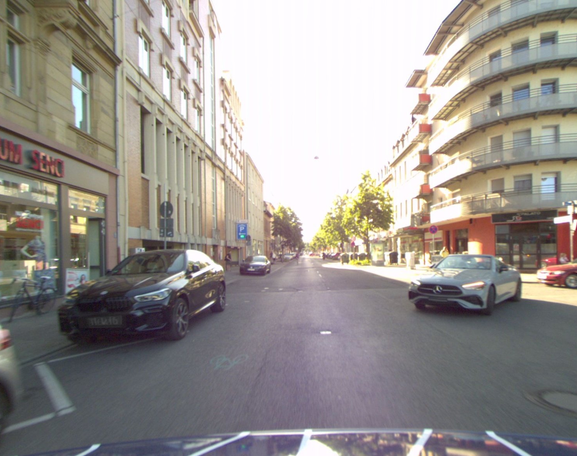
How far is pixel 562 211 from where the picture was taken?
20.6m

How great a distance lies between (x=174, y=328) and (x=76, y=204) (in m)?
7.19

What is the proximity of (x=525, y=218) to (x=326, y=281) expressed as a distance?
13200 millimetres

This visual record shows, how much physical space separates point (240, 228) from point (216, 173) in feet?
25.0

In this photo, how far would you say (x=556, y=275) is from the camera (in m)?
13.6

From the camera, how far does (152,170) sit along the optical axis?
16.8 metres

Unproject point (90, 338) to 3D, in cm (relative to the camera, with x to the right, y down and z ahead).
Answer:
(-312, 175, 568)

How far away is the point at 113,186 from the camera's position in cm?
1338

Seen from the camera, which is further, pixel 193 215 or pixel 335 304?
pixel 193 215

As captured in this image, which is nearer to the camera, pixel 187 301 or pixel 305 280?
pixel 187 301

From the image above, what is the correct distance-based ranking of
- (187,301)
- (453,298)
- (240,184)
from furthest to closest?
(240,184) > (453,298) > (187,301)

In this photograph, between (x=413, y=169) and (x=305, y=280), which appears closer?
(x=305, y=280)

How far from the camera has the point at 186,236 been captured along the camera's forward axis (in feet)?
67.7

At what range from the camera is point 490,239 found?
22849 millimetres

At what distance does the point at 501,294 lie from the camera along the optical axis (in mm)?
8580

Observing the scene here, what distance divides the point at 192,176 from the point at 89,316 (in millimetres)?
17247

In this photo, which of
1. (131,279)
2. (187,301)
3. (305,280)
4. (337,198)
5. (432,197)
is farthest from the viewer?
(337,198)

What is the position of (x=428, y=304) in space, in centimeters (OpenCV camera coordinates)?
(382, 208, 929)

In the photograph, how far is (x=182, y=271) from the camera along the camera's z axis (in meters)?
8.61

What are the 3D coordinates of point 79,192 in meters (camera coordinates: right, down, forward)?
(-6.44, -1.05, 11.47)

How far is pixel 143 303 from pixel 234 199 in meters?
30.0

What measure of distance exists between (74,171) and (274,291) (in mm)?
8237

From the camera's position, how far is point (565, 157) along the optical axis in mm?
20389
